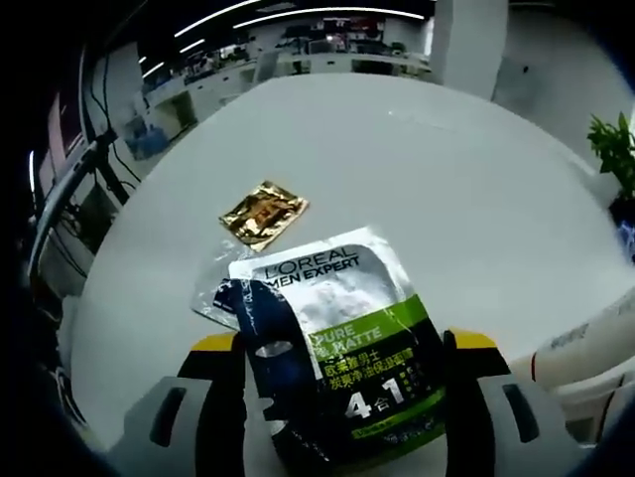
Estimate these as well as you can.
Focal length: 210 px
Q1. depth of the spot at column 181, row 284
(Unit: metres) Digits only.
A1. 0.138

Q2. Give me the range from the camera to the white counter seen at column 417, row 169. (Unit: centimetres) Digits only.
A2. 21.8

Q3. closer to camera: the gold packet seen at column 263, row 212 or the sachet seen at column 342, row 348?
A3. sachet

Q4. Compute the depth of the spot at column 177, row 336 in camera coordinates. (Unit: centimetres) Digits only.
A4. 11.3

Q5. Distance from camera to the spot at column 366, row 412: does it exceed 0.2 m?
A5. no

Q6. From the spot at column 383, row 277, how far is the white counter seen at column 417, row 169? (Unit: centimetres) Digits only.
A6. 14.6

